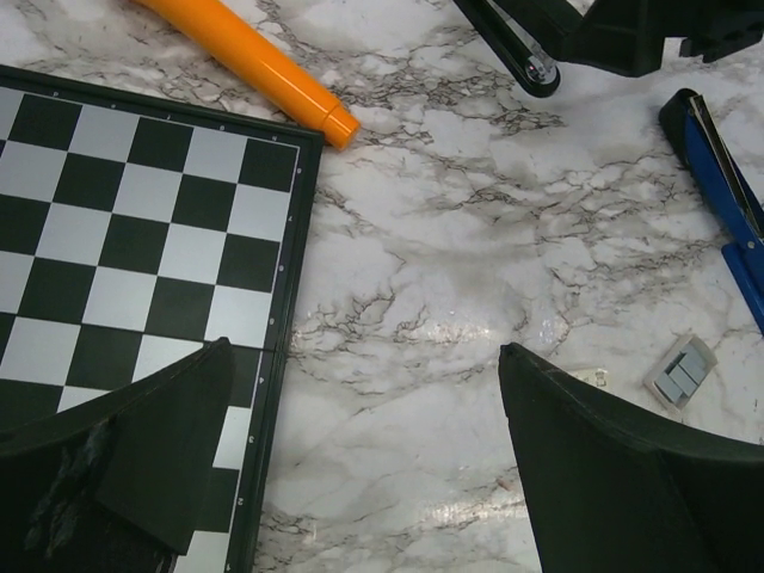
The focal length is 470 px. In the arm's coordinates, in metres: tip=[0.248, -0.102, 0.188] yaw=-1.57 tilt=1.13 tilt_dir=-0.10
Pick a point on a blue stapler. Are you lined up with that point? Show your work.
Blue stapler: at (688, 125)
Where the gripper would land if it went straight down: (325, 382)
Offset right in the image ≈ 0.298 m
Offset up in the image ≈ 0.214 m
Image right, in the arm's axes = (cos(yaw), sin(yaw)) = (cos(-1.57), sin(-1.57)) = (0.001, -1.000)
Image up, in the arm's axes = (-sin(yaw), cos(yaw)) = (1.000, 0.001)
Move = offset right × image right + offset up × image up = 0.298 × (0.001, -1.000) + 0.214 × (1.000, 0.001) = (0.214, -0.298) m
Goal = tip + move = (0.248, -0.102) + (0.214, -0.298) = (0.462, -0.400) m
Distance to move = √(0.214² + (-0.298)²) = 0.367 m
Lined up (within 0.02 m)? 0.367 ≥ 0.02, so no
